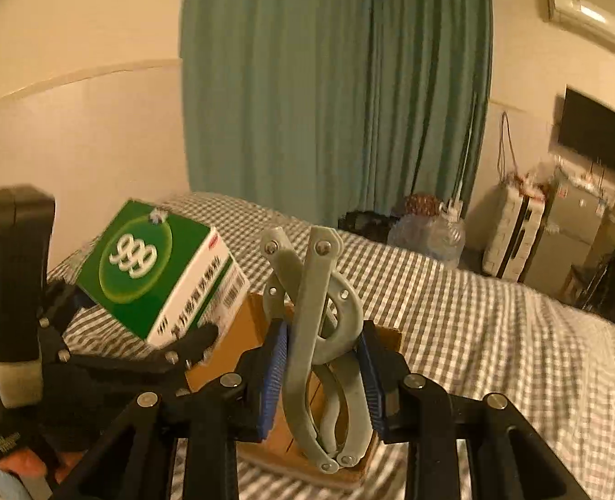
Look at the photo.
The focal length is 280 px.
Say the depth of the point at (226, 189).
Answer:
About 1.17 meters
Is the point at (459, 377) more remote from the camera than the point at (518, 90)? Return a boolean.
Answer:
False
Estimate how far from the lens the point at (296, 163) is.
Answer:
About 1.49 meters
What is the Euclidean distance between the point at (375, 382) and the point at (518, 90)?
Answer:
About 2.21 meters
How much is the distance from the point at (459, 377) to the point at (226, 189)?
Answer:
About 1.10 meters
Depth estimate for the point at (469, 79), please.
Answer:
About 1.53 meters
